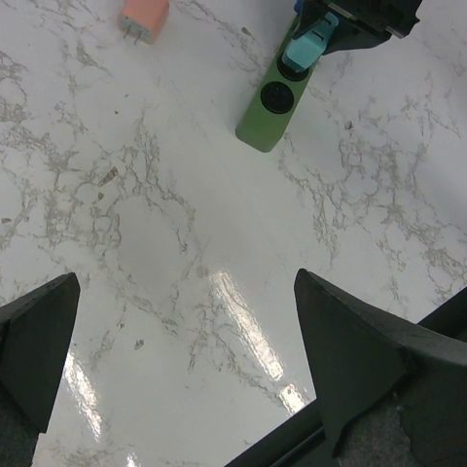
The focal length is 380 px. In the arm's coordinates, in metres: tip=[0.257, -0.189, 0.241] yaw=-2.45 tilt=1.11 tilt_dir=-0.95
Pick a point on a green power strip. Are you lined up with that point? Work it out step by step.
Green power strip: at (263, 125)
Spot straight below the gripper: (153, 307)
Offset right in the picture ≈ 0.107 m
Offset up in the picture ≈ 0.183 m
Picture right, in the arm's axes = (cos(yaw), sin(yaw)) = (cos(-2.45), sin(-2.45)) = (-0.770, -0.638)
Picture up, in the arm's axes = (-sin(yaw), cos(yaw)) = (0.638, -0.770)
Move = offset right × picture right + offset up × picture up = 0.107 × (-0.770, -0.638) + 0.183 × (0.638, -0.770) = (0.034, -0.209) m
New position = tip + move = (0.257, -0.189) + (0.034, -0.209) = (0.291, -0.398) m
Distance to move = √(0.034² + (-0.209)²) = 0.212 m
Lined up (within 0.02 m)? 0.212 ≥ 0.02, so no
